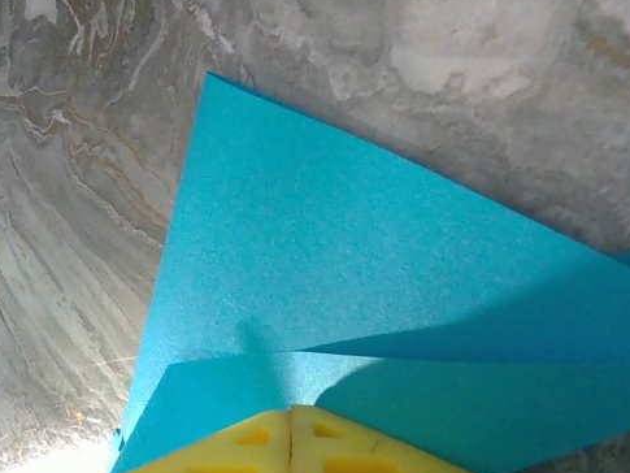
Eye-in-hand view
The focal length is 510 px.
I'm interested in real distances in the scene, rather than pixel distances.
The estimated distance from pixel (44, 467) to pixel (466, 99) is 0.182 meters.
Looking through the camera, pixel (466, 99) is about 0.072 meters away.
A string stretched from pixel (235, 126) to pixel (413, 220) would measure 0.041 meters.
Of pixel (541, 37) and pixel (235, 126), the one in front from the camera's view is pixel (541, 37).
